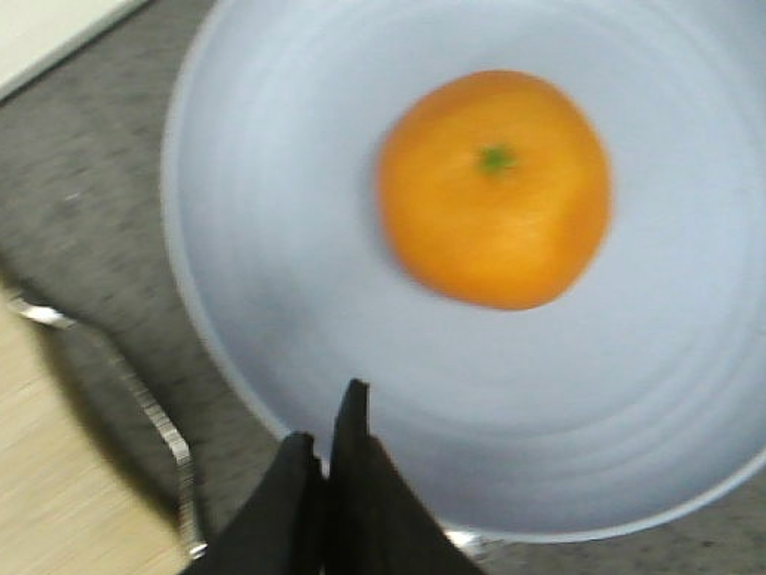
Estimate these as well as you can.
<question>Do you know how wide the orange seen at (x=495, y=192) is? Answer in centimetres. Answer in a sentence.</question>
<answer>A gripper closing on the orange seen at (x=495, y=192) needs an opening of about 7.0 centimeters.</answer>
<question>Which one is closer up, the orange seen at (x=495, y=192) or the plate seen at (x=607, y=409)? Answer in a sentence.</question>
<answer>Comparing the orange seen at (x=495, y=192) with the plate seen at (x=607, y=409), the nearer to the camera is the orange.</answer>
